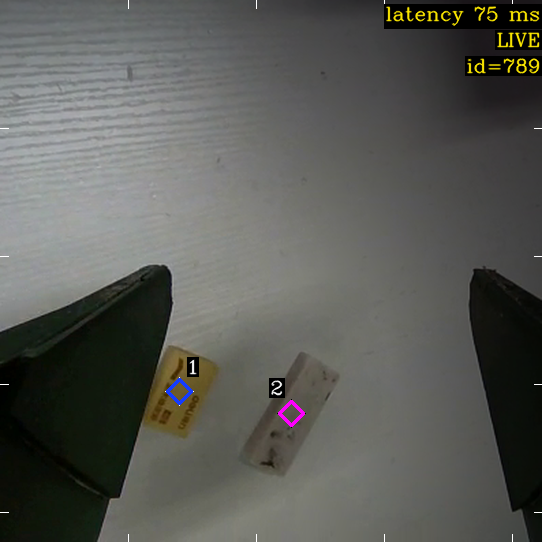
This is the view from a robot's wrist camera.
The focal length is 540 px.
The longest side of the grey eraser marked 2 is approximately 0.06 m.
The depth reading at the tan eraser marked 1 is 0.22 m.
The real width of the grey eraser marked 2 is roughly 0.02 m.
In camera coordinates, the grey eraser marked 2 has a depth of 0.25 m.
